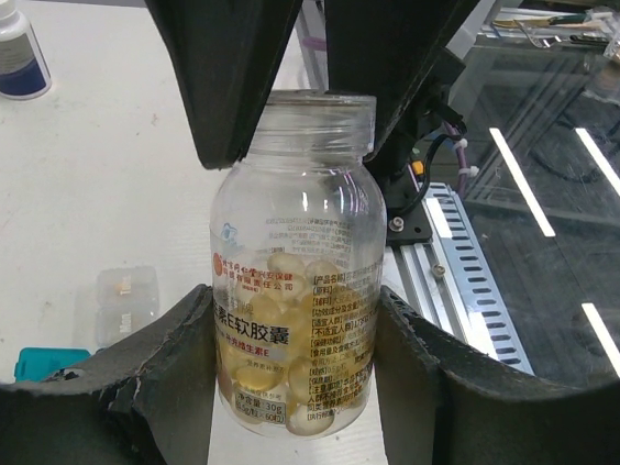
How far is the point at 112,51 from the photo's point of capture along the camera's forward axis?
472mm

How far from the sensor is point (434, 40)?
115 millimetres

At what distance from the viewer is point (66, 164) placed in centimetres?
37.4

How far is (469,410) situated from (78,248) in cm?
33.7

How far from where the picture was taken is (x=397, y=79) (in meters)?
0.125

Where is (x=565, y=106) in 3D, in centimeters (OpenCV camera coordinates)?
(33.0, -16.3, 56.4)

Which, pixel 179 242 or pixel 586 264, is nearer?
pixel 179 242

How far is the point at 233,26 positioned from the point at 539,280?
0.390m

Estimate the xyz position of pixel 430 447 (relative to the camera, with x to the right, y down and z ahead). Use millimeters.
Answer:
(23, 40, 80)

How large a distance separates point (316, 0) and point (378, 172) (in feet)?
1.146

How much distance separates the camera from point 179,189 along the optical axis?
1.242ft

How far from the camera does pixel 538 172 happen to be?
48.0 centimetres

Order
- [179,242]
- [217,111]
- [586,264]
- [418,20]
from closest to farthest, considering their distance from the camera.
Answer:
[217,111], [418,20], [179,242], [586,264]

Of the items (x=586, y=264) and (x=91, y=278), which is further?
(x=586, y=264)

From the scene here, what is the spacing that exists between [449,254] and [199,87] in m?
0.336

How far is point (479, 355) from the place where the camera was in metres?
0.088

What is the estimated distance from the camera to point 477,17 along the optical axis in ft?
0.975
